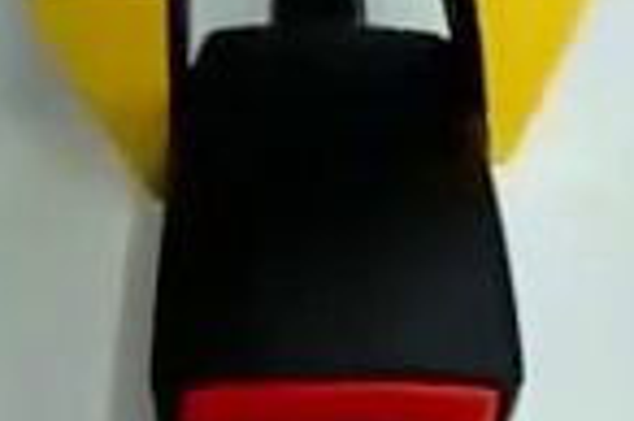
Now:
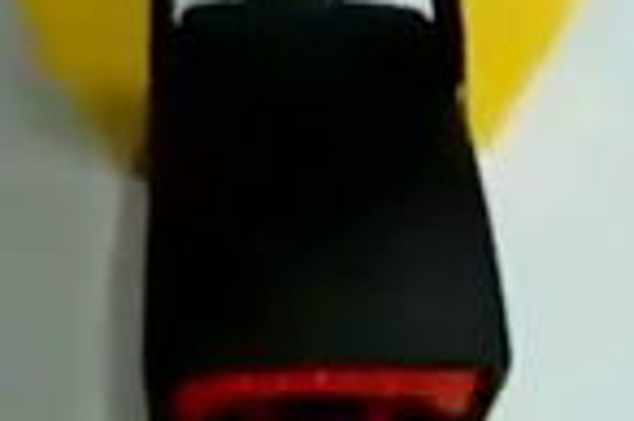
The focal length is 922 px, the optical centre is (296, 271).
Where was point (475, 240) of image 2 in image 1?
moved
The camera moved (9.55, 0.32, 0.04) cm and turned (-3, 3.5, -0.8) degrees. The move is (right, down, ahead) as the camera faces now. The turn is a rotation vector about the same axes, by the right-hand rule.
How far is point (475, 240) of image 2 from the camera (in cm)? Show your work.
Same point in image 1: it moved, so can't triangulate
Estimated depth ≈ 13.1 cm
